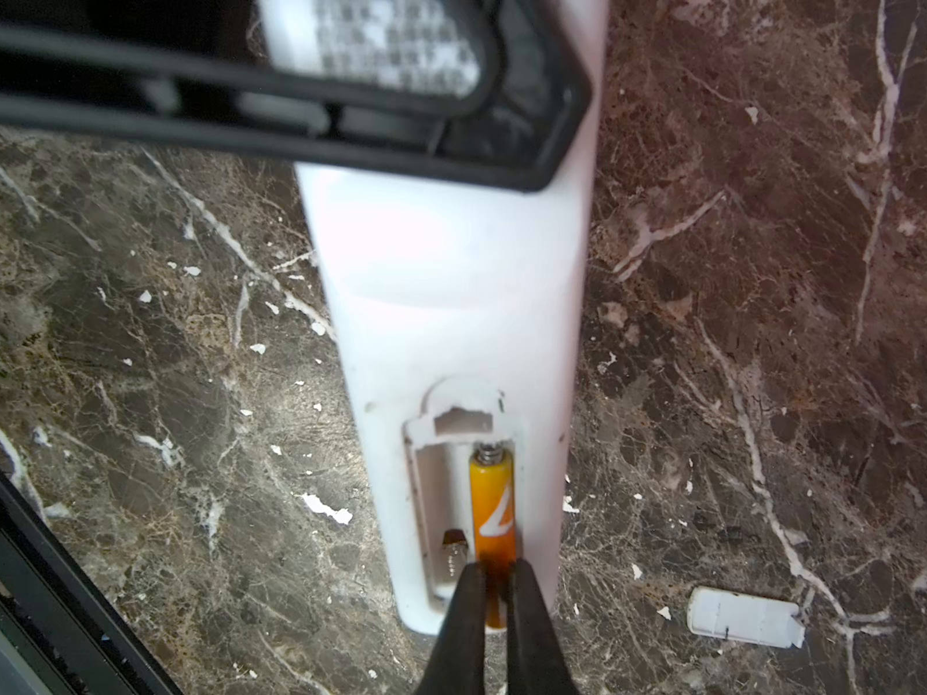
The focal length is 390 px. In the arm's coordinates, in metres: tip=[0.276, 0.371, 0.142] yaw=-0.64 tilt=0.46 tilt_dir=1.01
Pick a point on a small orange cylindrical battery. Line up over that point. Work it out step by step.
Small orange cylindrical battery: at (492, 511)
Going straight down, the gripper lands at: (497, 452)
Gap right in the image ≈ 0.001 m
Gap up in the image ≈ 0.020 m (as if seen from straight overhead; perspective puts the point's pixel below the landing spot)
Image right, in the arm's axes = (cos(yaw), sin(yaw)) = (cos(-0.64), sin(-0.64)) = (0.802, -0.597)
Image up, in the arm's axes = (-sin(yaw), cos(yaw)) = (0.597, 0.802)
Move = gap right × image right + gap up × image up = 0.001 × (0.802, -0.597) + 0.020 × (0.597, 0.802) = (0.013, 0.015) m
Goal = tip + move = (0.276, 0.371) + (0.013, 0.015) = (0.289, 0.386) m
Distance to move = √(0.013² + 0.015²) = 0.01985 m
Lined up before moving (within 0.02 m)? 0.01985 < 0.02, so yes
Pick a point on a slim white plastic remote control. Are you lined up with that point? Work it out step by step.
Slim white plastic remote control: at (453, 302)
Going straight down, the gripper lands at: (497, 452)
Gap right in the image ≈ -0.004 m
Gap up in the image ≈ 0.059 m
Image right, in the arm's axes = (cos(yaw), sin(yaw)) = (cos(-0.64), sin(-0.64)) = (0.802, -0.597)
Image up, in the arm's axes = (-sin(yaw), cos(yaw)) = (0.597, 0.802)
Move = gap right × image right + gap up × image up = -0.004 × (0.802, -0.597) + 0.059 × (0.597, 0.802) = (0.032, 0.050) m
Goal = tip + move = (0.276, 0.371) + (0.032, 0.050) = (0.308, 0.421) m
Distance to move = √(0.032² + 0.050²) = 0.059 m
Lined up (within 0.02 m)? 0.059 ≥ 0.02, so no
